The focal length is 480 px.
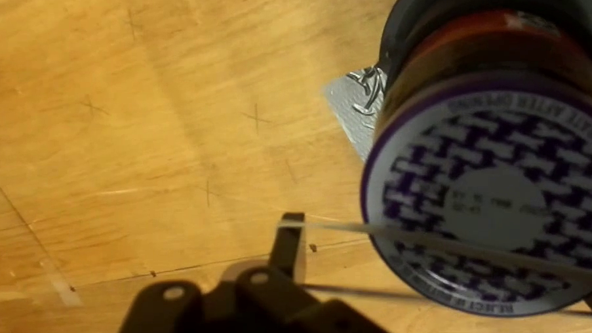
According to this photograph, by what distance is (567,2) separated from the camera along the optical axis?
0.649 ft

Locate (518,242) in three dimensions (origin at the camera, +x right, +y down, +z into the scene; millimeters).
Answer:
(57, 19, 117)

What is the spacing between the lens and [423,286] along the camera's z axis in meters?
0.126

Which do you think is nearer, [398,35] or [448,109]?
[448,109]

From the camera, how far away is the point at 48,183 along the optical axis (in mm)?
365

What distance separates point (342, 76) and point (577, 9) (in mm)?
114

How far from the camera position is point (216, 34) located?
0.266 metres

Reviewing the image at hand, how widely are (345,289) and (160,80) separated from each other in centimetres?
17.2

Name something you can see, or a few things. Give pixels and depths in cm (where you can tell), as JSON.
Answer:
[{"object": "pale rubber band", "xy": [447, 244]}, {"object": "lid", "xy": [498, 206], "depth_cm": 11.5}]

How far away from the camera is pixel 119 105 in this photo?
0.311 meters

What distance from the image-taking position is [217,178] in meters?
0.313

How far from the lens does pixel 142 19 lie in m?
0.278

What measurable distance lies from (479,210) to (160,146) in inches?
9.44

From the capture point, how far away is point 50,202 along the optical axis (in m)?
0.375

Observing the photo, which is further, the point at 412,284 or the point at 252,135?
the point at 252,135

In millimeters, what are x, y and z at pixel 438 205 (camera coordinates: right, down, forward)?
(36, 10, 118)

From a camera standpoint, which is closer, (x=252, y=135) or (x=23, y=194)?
(x=252, y=135)

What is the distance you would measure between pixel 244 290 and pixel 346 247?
198 mm
